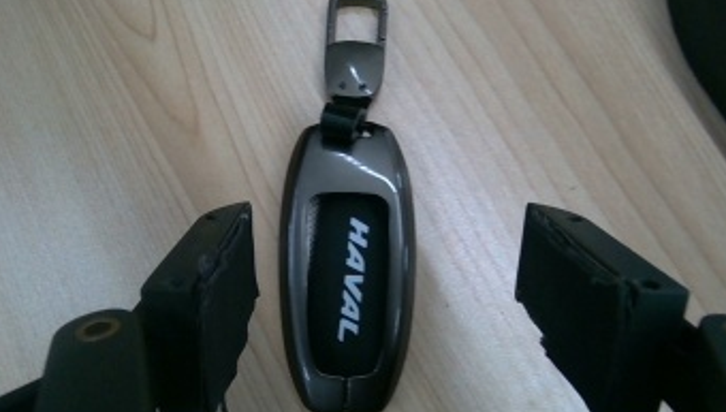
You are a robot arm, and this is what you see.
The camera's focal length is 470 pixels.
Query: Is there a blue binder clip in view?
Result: Nope
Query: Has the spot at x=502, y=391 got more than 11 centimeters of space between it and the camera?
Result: Yep
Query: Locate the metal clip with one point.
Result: x=355, y=35
